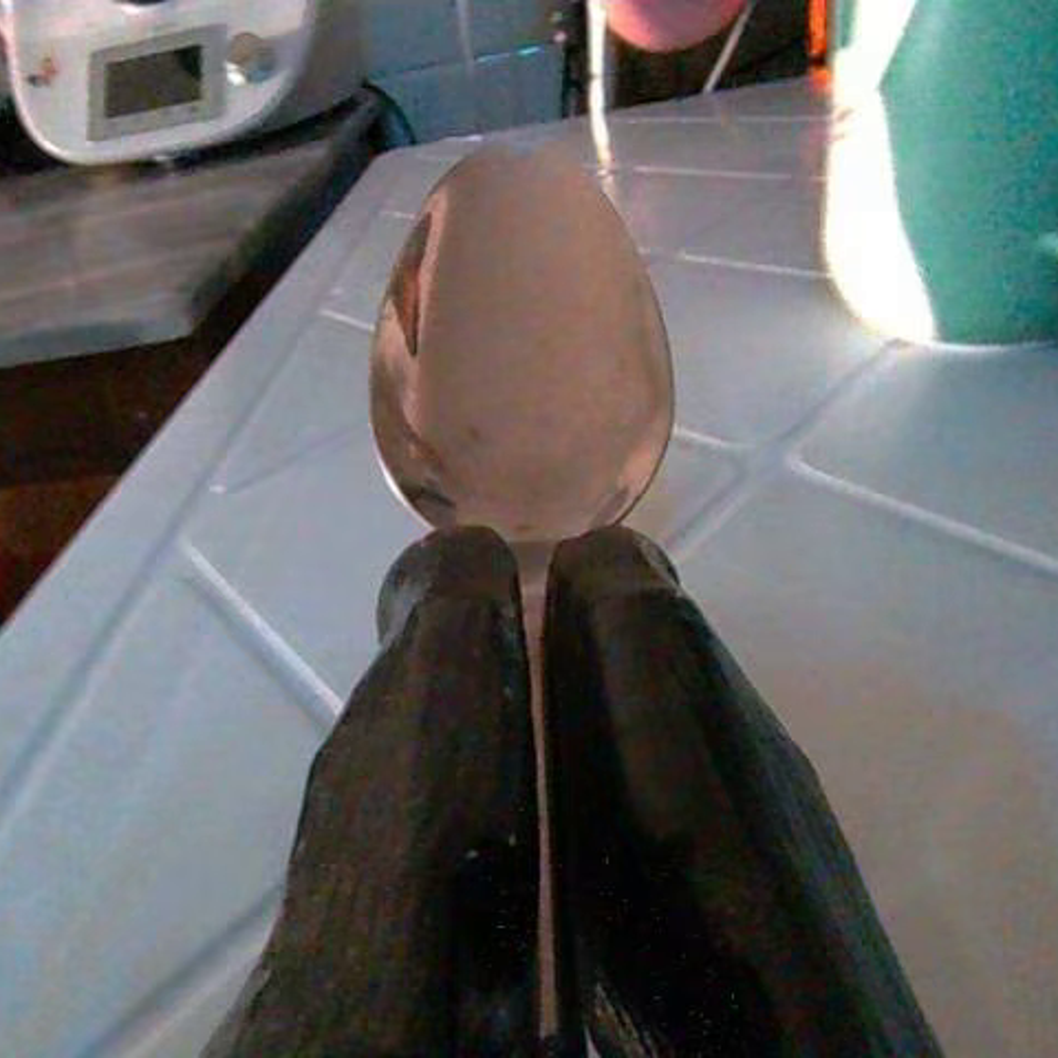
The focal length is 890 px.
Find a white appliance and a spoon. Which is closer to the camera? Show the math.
White appliance: pixel (117, 78), depth ≈ 75.3 cm
Spoon: pixel (519, 353), depth ≈ 13.1 cm
Comparison: 13.1 < 75.3
Answer: spoon
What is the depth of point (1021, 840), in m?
0.099
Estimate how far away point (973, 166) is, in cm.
18.9
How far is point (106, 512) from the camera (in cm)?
20.9
